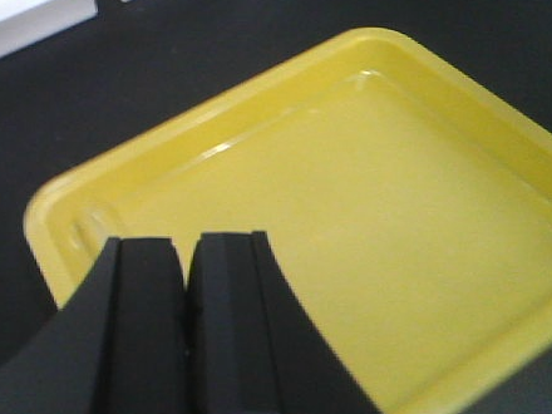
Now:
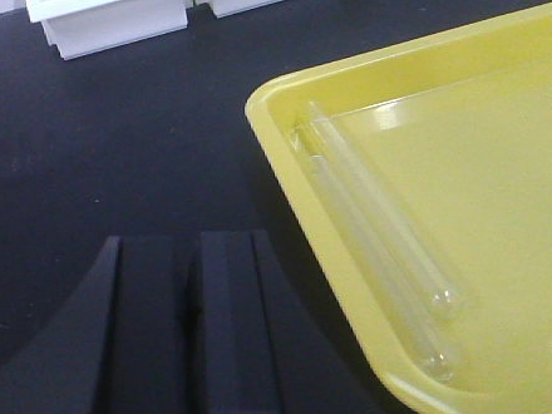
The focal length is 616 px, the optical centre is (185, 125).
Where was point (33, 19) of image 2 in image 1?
out of view
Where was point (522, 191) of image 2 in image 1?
hidden
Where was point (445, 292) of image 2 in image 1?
hidden
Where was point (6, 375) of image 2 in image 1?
on the gripper
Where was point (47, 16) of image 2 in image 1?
out of view
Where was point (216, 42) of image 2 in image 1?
out of view
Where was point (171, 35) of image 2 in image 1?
out of view
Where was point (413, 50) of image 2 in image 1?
[168, 136]
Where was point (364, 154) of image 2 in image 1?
hidden
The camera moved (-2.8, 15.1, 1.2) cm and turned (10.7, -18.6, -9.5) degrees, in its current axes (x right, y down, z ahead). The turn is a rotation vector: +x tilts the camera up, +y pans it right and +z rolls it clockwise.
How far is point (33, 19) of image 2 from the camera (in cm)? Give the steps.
Match in image 1: out of view, so can't triangulate
Depth by eye ~ 56.6 cm
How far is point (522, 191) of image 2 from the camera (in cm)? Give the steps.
Match in image 1: hidden, so can't triangulate
Depth by eye ~ 32.8 cm
